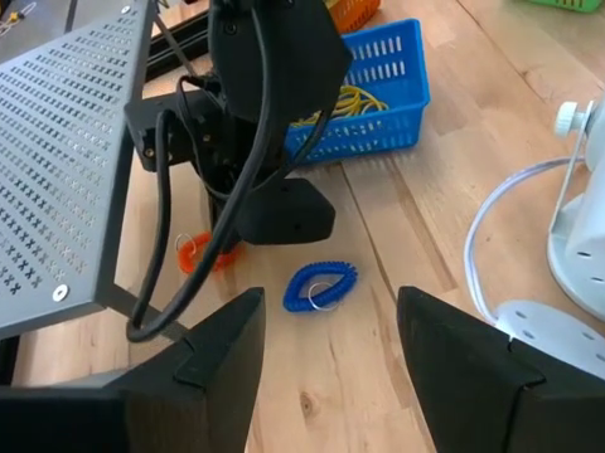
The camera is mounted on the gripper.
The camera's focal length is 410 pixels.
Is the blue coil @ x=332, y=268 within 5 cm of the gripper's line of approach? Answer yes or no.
no
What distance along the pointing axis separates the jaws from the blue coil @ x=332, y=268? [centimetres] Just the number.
19.3
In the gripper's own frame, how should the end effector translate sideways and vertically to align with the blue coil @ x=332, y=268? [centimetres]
1.6 right / 8.1 down
